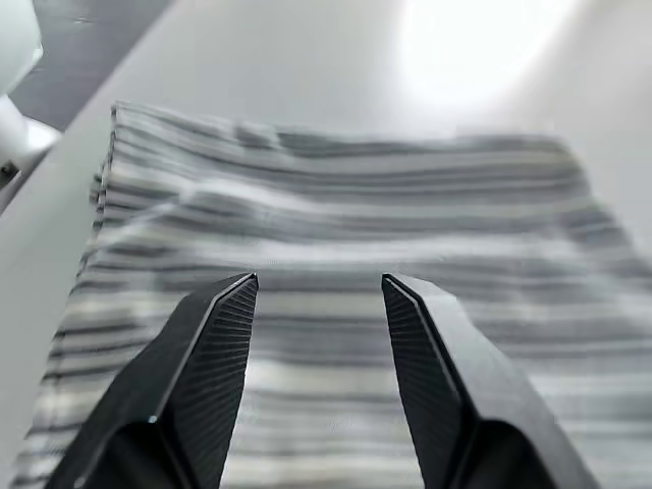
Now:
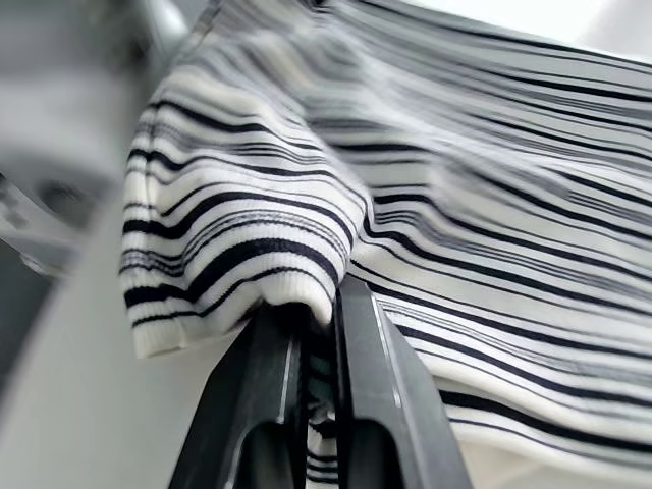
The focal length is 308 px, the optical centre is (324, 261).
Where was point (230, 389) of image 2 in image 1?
on the gripper
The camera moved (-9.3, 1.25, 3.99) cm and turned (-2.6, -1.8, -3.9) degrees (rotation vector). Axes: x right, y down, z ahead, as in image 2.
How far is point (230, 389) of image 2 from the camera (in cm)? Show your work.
In image 1: it moves with the camera, so can't triangulate
Depth ≈ 6.0 cm
